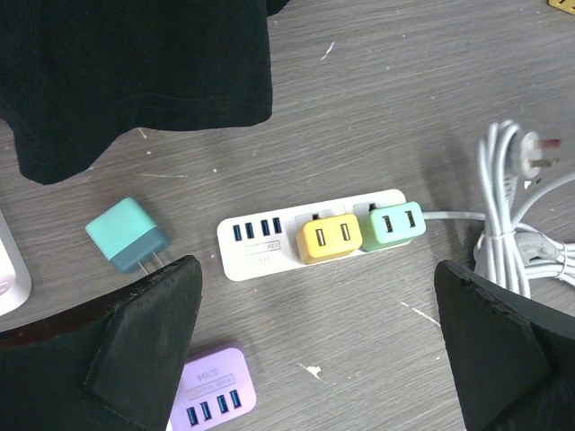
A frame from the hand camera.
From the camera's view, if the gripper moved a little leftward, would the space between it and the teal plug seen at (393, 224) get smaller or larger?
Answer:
larger
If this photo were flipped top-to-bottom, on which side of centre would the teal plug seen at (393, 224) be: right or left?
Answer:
right
